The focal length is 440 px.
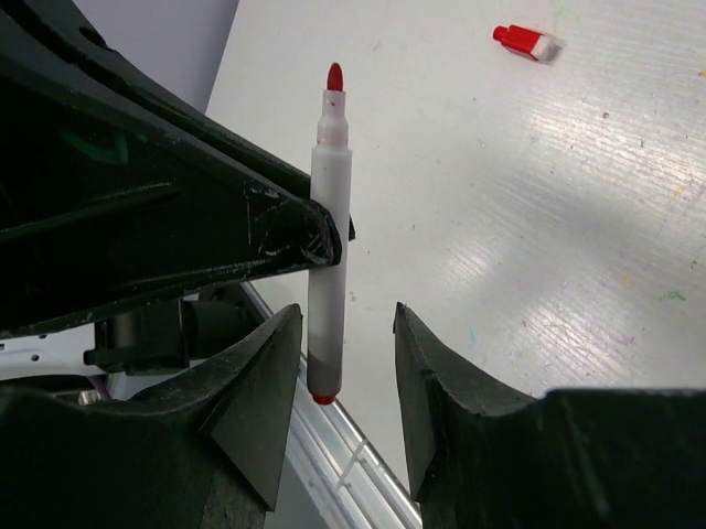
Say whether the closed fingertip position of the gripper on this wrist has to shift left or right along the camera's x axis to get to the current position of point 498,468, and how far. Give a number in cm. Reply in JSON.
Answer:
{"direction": "right", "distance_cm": 2.0}

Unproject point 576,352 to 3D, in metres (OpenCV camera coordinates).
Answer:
(0.120, 0.050, 0.241)

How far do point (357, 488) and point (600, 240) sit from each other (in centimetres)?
26.5

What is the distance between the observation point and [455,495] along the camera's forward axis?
63 mm

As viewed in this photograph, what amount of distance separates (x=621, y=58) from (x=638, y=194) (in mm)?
76

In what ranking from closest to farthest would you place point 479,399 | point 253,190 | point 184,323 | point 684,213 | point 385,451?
point 479,399, point 253,190, point 684,213, point 385,451, point 184,323

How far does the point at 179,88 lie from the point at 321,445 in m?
0.50

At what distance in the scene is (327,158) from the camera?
0.09 meters

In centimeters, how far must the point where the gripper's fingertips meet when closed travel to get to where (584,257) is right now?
16.1

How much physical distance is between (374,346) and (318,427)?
0.10m

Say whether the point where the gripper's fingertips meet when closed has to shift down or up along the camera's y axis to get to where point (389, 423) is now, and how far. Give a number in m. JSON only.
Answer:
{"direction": "down", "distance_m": 0.107}

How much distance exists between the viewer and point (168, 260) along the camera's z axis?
0.338 feet

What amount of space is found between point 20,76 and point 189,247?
0.05 metres

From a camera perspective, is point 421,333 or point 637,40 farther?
point 637,40

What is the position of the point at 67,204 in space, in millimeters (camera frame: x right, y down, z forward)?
(-69, -14, 100)

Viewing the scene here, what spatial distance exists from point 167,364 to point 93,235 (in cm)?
31.7

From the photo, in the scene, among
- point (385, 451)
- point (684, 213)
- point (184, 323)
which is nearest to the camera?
point (684, 213)

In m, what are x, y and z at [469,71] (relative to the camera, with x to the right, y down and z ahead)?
(0.075, -0.134, 0.302)

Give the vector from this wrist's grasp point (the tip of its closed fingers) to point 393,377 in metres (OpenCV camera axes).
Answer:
(0.030, 0.071, 0.185)

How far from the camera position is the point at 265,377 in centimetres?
9.9

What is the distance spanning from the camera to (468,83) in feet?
0.99

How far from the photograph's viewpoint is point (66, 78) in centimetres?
8.8

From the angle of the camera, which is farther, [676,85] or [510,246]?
[510,246]

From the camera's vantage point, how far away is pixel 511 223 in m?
0.27

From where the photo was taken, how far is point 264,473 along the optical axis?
0.10 metres

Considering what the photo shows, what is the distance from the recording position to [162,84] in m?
0.57

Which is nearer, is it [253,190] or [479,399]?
[479,399]
